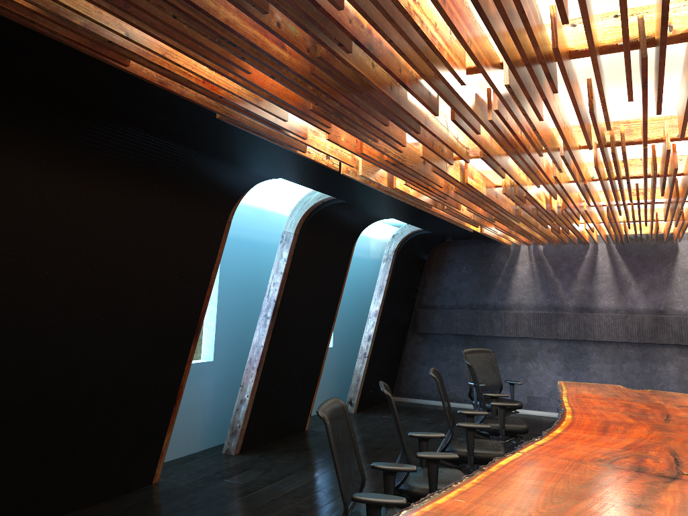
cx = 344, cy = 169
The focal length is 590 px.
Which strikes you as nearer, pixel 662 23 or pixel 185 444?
pixel 662 23

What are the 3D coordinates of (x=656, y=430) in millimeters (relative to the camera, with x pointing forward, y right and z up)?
(5067, 2683, -2242)

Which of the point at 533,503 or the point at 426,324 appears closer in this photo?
the point at 533,503

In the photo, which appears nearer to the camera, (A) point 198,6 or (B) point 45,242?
(A) point 198,6

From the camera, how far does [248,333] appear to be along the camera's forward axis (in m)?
8.29

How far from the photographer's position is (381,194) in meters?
6.69

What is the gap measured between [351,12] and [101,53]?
1.16 m

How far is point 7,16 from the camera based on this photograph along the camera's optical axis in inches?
93.1

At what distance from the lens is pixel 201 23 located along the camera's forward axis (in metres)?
2.37

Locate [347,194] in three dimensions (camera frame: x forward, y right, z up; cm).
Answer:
(674, 4, -28)

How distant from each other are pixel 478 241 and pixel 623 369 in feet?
10.5

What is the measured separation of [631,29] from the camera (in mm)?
2866

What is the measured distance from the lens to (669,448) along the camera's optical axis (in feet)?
14.5

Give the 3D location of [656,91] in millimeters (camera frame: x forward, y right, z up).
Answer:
(3188, 1689, 425)

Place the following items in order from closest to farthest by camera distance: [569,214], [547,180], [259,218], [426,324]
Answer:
[547,180] < [569,214] < [259,218] < [426,324]

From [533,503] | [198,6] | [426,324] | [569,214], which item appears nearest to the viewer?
[198,6]

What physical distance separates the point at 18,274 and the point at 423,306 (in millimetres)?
8446

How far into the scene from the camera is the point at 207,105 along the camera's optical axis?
3420 millimetres

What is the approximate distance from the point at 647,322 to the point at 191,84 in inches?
366

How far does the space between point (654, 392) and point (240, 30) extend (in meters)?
7.36

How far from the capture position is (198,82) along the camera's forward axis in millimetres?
3060

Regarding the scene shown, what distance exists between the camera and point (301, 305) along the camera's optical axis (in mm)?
7765

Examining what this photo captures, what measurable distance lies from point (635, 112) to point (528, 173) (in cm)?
127
